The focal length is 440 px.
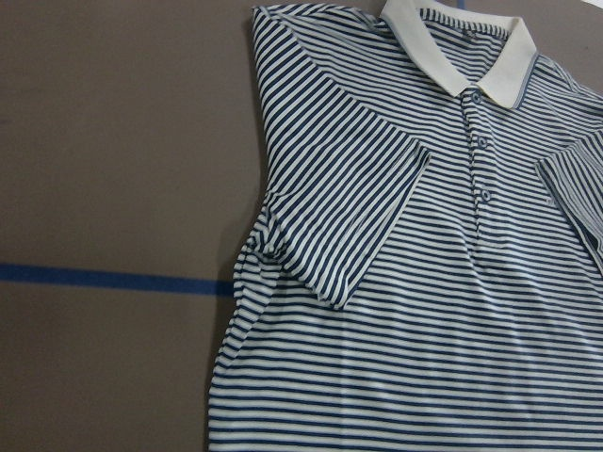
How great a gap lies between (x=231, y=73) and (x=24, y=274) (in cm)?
19.5

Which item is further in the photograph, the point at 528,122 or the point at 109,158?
the point at 528,122

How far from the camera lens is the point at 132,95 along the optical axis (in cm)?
29.7

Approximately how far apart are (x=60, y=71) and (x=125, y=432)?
227 millimetres

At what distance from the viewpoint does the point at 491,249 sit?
363 mm

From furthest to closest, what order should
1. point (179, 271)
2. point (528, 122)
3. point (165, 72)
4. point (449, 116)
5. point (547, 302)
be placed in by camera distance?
1. point (528, 122)
2. point (449, 116)
3. point (547, 302)
4. point (165, 72)
5. point (179, 271)

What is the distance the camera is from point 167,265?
0.892 feet

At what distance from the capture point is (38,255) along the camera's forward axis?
248 millimetres

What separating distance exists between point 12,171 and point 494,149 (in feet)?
1.224

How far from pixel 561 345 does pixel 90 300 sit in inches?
14.07

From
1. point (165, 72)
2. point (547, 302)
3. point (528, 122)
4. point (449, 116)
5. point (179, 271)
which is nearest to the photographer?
point (179, 271)

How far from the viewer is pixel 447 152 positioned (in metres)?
0.383

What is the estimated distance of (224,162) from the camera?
1.007 feet

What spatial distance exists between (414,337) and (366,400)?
0.189 ft

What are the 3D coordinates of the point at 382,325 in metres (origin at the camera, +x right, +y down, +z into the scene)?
(0.057, 0.069, 0.310)

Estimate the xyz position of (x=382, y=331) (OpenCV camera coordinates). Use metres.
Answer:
(0.057, 0.073, 0.309)

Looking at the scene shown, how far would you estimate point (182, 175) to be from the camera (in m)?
0.293

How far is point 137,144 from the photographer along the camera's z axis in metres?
0.288

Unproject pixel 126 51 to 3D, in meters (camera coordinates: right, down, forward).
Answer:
(-0.122, -0.124, 0.305)

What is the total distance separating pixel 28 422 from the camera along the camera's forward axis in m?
0.224

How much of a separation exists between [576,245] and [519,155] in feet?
0.322

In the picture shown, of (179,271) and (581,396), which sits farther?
(581,396)

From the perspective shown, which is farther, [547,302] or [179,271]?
[547,302]
